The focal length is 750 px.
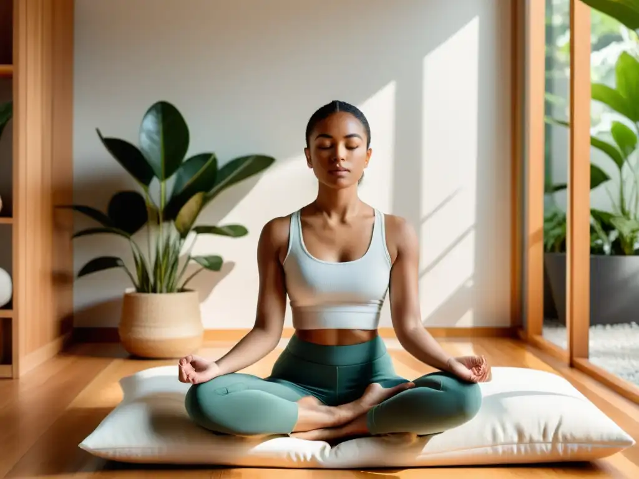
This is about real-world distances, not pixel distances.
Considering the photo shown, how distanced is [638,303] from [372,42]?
1.78 meters

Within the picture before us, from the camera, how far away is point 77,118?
3.58 m

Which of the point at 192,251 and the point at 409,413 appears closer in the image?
the point at 409,413

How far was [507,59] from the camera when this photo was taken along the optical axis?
3.72 meters

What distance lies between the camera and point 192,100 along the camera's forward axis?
363cm

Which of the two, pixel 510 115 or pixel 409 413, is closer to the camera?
pixel 409 413

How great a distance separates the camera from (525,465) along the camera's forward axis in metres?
1.76

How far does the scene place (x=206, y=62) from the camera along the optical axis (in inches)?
143

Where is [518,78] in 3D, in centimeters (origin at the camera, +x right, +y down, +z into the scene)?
(98, -80, 369)

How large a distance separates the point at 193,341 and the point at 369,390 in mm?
1606

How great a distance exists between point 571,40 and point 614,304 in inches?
52.3

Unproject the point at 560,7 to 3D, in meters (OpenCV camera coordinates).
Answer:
(1.11, -1.07, 3.45)

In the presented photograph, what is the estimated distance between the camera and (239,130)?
3.63m

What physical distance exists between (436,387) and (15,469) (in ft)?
3.20

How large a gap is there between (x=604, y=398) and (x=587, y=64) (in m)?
1.30

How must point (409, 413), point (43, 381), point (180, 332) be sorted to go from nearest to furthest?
point (409, 413) → point (43, 381) → point (180, 332)

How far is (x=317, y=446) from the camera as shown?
1.73 m

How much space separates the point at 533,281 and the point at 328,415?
6.98ft

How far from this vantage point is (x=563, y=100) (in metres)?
3.57

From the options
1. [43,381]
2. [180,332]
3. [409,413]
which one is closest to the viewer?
[409,413]

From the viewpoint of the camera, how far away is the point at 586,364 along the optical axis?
287 centimetres

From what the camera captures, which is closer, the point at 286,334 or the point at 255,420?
the point at 255,420

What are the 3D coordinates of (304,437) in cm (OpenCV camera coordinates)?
(-3, 47, 177)
